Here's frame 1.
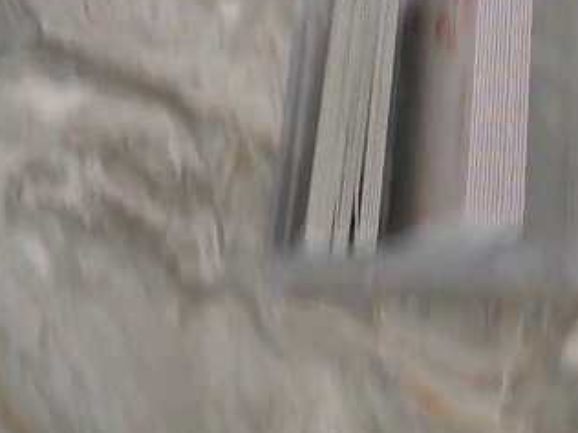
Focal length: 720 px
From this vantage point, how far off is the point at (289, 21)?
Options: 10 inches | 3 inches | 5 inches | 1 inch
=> 10 inches
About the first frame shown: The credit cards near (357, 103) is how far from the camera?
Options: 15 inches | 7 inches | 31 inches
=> 7 inches
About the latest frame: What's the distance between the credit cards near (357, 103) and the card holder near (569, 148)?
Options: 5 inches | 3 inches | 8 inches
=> 3 inches
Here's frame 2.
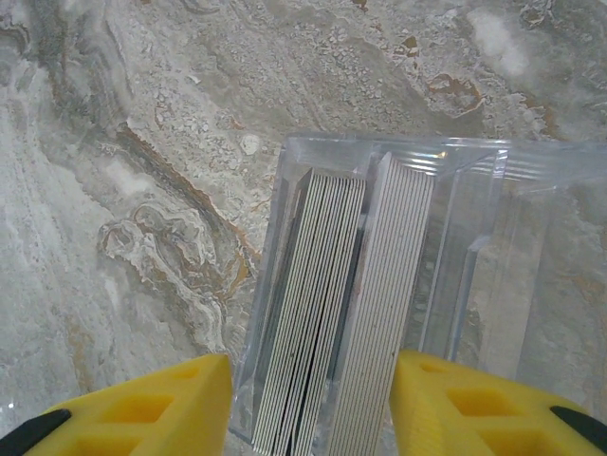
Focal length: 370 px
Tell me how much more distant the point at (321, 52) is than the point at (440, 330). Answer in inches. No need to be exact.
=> 1 inch
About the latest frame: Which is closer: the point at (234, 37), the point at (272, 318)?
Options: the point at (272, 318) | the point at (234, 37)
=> the point at (272, 318)
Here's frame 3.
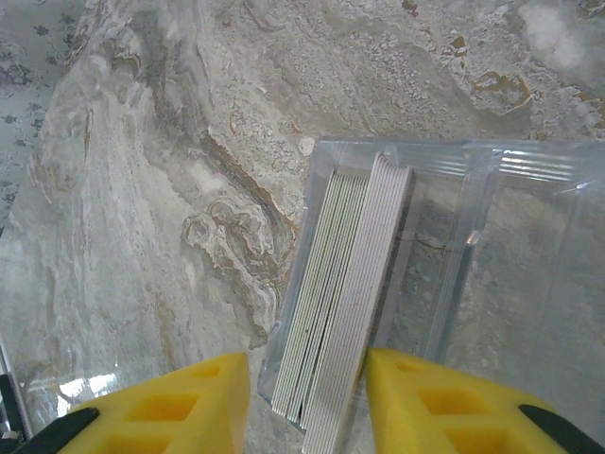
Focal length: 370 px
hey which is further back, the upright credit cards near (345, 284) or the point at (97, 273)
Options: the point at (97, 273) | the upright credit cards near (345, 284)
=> the point at (97, 273)
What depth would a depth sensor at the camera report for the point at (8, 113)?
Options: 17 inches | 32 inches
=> 17 inches
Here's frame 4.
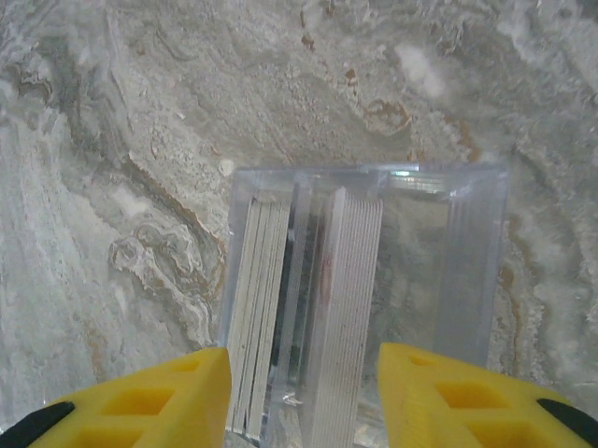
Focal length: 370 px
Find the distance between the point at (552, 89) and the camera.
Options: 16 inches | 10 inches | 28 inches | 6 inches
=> 6 inches
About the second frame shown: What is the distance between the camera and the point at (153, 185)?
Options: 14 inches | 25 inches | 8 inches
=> 8 inches
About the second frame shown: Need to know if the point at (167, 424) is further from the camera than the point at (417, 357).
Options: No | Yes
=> No
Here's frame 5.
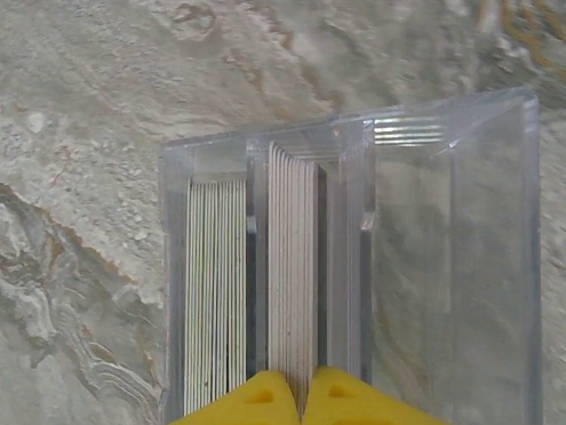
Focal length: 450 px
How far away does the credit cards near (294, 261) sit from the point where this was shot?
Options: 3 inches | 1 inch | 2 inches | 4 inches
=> 4 inches
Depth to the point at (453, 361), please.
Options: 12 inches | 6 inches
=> 6 inches
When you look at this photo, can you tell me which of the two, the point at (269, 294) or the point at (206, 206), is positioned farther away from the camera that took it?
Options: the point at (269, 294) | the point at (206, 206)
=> the point at (206, 206)
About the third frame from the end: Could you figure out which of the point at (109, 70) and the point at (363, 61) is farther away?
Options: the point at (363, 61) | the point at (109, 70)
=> the point at (109, 70)
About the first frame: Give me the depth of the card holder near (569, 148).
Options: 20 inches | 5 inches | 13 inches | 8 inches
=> 8 inches
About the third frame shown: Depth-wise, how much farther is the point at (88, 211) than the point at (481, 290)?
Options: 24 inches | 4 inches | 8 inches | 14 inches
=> 8 inches
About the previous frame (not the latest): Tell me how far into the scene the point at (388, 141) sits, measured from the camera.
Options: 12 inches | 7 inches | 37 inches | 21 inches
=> 7 inches
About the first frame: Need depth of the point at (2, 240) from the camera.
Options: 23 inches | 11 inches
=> 11 inches
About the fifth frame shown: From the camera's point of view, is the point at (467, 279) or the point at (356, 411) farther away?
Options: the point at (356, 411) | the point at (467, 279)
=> the point at (467, 279)
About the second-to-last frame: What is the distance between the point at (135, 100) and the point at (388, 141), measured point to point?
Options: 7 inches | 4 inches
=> 7 inches
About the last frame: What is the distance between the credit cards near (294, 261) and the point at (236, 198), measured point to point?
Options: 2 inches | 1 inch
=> 1 inch
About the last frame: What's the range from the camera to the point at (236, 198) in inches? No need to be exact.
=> 5 inches
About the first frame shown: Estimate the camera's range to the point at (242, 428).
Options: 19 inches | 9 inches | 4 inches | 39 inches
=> 9 inches
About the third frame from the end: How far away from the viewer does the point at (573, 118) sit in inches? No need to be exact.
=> 5 inches
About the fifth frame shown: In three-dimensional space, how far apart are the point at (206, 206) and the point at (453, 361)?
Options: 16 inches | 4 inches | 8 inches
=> 4 inches
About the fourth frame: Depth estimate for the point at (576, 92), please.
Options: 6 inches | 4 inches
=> 6 inches
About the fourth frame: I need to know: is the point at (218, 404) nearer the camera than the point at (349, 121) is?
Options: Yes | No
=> Yes
